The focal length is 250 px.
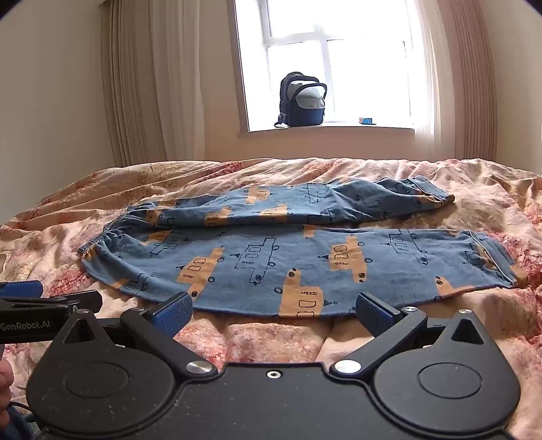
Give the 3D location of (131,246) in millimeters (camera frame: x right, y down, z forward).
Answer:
(-246, 22, 389)

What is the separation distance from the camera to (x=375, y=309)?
0.107 m

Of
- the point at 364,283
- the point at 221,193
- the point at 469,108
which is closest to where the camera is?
the point at 364,283

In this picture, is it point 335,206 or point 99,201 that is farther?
point 99,201

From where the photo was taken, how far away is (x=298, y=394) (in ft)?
0.156

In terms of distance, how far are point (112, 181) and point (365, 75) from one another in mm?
2228

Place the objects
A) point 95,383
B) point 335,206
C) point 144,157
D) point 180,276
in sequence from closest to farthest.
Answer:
point 95,383, point 180,276, point 335,206, point 144,157

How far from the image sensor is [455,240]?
0.318m

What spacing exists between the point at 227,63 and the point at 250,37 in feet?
1.387

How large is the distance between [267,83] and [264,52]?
33.8cm

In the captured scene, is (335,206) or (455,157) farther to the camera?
(455,157)

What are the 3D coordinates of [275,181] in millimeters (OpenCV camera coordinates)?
(1, -110, 534)

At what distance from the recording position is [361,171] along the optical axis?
1.738 feet

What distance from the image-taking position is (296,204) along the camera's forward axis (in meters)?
0.475

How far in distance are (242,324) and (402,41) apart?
103.02 inches

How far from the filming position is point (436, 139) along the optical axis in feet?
4.331

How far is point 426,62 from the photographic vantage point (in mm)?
1124

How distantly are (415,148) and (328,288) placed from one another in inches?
64.63

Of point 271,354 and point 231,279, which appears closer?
point 271,354

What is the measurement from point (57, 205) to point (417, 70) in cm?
204.9

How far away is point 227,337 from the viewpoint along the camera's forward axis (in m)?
0.234

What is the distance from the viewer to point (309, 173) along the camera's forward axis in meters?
0.552

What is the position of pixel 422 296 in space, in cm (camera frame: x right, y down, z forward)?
(15.7, 6.7, 23.2)
